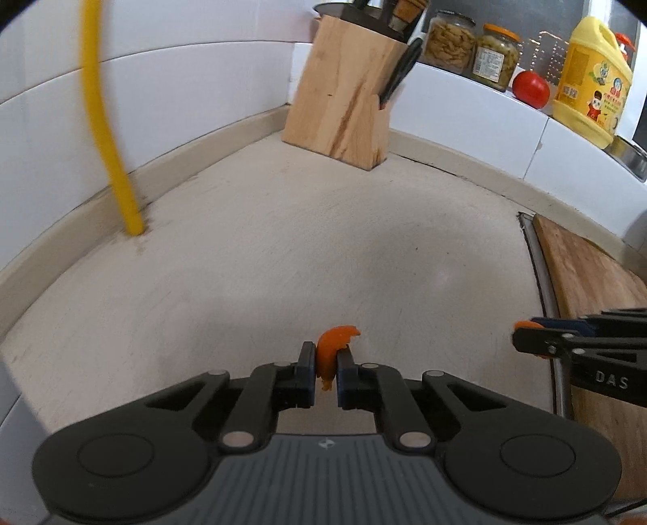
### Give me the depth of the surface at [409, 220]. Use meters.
0.33 m.

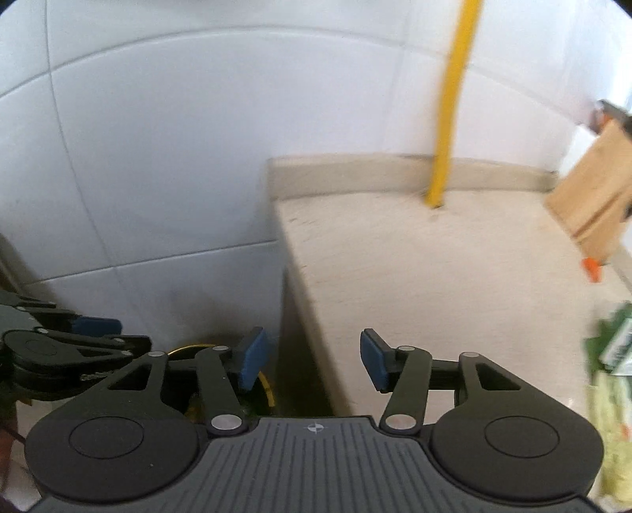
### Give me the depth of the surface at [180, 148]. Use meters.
0.24 m.

